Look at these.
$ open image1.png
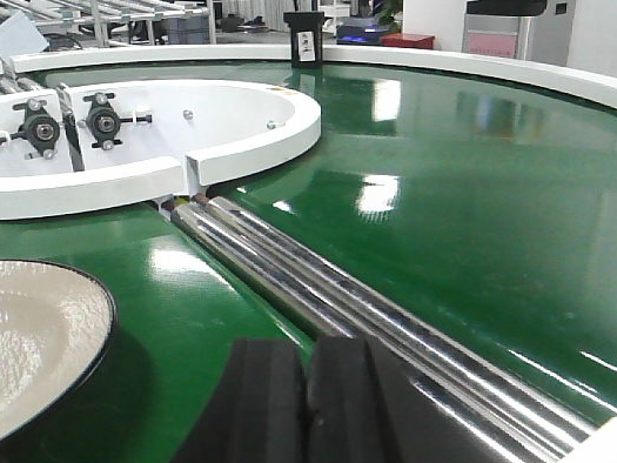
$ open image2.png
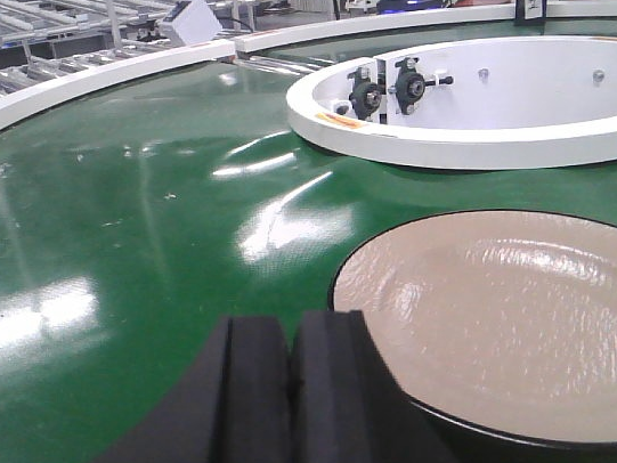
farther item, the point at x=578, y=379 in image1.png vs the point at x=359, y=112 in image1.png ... the point at x=359, y=112 in image1.png
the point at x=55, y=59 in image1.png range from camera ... 1467 millimetres
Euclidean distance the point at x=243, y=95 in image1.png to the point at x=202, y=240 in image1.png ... 566 millimetres
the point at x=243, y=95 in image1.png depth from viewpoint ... 1053 millimetres
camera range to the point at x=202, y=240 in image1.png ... 549 millimetres
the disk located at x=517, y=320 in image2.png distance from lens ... 324 millimetres
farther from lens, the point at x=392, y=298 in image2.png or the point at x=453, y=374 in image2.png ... the point at x=392, y=298 in image2.png
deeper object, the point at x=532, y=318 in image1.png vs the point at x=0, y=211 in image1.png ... the point at x=0, y=211 in image1.png
